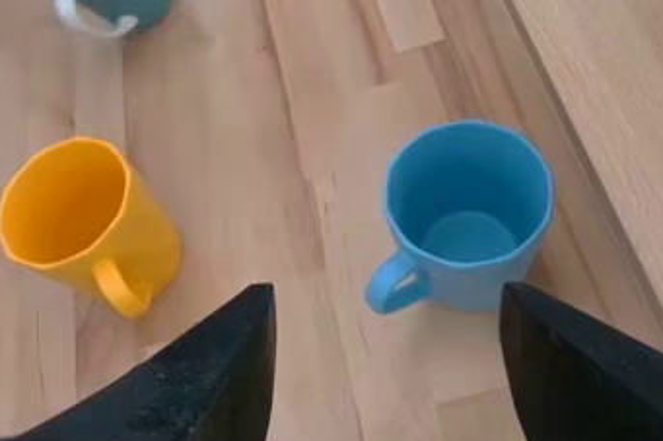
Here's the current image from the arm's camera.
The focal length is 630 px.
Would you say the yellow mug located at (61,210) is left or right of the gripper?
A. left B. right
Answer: A.
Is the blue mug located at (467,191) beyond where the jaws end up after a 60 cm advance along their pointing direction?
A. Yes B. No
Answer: B.
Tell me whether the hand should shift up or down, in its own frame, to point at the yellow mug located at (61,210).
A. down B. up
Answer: A.
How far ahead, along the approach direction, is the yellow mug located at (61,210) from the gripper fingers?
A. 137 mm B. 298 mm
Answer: B.
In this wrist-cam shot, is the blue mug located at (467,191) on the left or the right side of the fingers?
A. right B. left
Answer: A.
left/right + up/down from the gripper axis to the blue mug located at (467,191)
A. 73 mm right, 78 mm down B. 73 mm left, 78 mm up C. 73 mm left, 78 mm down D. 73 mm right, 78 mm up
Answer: A.
